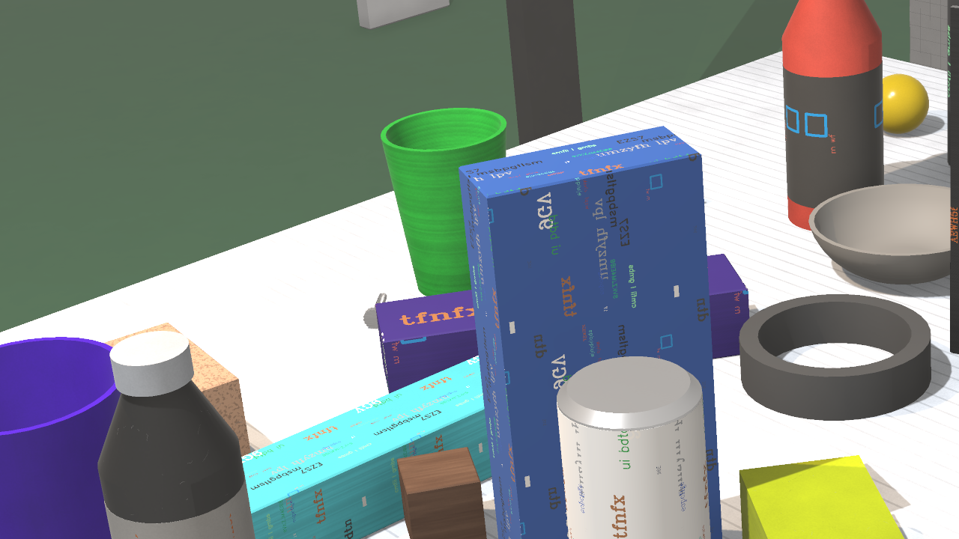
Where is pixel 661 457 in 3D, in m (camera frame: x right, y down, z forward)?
(0.065, 0.067, 0.686)

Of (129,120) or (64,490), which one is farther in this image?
(129,120)

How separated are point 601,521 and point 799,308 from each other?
33.6cm

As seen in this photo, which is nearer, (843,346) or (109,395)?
(109,395)

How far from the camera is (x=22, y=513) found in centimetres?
78.8

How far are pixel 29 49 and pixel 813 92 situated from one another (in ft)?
10.104

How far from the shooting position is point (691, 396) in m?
0.692

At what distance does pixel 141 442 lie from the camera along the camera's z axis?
0.727 m

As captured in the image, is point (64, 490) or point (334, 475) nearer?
point (64, 490)

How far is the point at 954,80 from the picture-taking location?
0.931 metres

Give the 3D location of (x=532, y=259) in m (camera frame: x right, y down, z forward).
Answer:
(0.020, -0.004, 0.746)

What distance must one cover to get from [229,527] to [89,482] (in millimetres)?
83

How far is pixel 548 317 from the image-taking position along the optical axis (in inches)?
29.82

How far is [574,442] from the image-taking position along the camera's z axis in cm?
69.4

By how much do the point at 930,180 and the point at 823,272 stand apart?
0.503 ft

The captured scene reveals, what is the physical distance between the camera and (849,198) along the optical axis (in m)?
1.121

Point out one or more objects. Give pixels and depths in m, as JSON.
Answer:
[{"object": "cube", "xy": [442, 495], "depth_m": 0.851}, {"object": "bolt", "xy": [371, 313], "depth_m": 1.082}]

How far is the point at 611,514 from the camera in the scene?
696 millimetres
